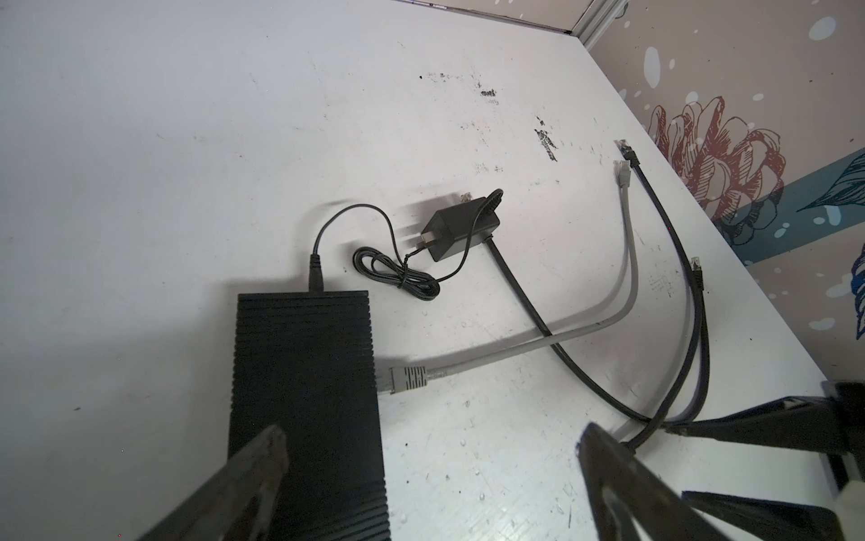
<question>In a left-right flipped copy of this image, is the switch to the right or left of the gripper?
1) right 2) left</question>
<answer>1</answer>
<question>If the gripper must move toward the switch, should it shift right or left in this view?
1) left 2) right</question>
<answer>1</answer>
